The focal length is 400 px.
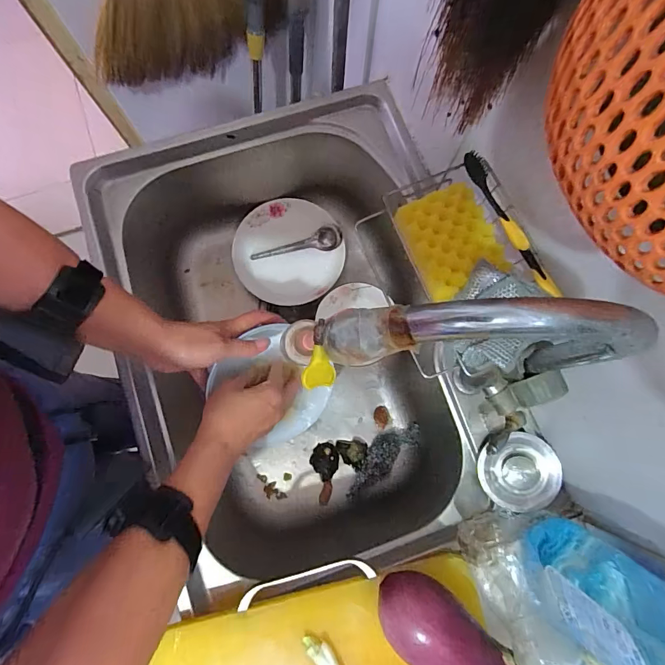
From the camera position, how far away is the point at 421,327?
178 mm

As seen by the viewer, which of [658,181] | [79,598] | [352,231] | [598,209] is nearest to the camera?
[658,181]

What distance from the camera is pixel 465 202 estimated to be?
33.3 cm

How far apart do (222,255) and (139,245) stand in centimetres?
12.9

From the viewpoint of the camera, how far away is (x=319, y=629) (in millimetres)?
389

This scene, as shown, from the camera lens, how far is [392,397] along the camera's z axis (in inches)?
25.12

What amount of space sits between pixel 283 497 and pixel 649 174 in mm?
583

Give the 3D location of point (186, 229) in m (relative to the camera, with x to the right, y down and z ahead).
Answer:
(-0.238, -0.168, 0.648)

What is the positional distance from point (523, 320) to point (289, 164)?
20.27 inches

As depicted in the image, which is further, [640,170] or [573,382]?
[573,382]

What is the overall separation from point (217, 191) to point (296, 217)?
0.13 metres

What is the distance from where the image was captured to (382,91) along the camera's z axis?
1.715ft

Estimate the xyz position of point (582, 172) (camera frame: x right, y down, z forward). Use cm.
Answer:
(9.5, -6.1, 15.1)

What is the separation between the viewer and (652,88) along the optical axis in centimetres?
11.7

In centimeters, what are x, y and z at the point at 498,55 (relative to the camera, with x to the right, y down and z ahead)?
(10.9, -18.1, 25.8)

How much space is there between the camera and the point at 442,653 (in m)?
0.34

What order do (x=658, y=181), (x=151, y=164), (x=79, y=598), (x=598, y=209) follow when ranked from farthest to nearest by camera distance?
(x=151, y=164) > (x=79, y=598) > (x=598, y=209) > (x=658, y=181)

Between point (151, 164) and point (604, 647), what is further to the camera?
point (151, 164)

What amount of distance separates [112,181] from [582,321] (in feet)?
1.78

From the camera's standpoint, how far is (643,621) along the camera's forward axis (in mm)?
307

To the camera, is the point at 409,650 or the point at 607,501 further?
the point at 607,501

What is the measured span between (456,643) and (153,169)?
60.4 centimetres

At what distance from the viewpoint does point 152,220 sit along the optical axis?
2.080 ft
